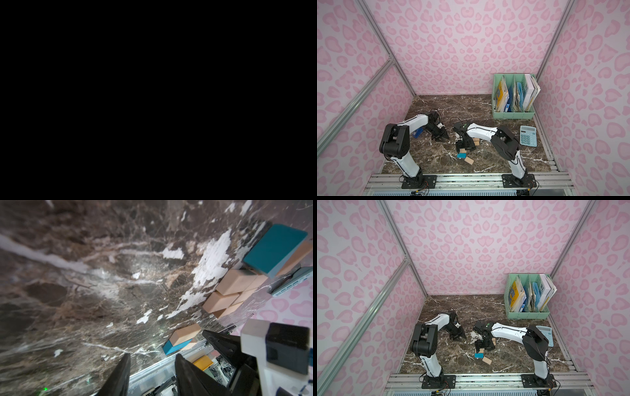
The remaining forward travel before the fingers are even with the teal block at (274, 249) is 6.3 cm.
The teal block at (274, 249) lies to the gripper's right.
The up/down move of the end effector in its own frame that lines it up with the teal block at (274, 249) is 7.9 cm up.
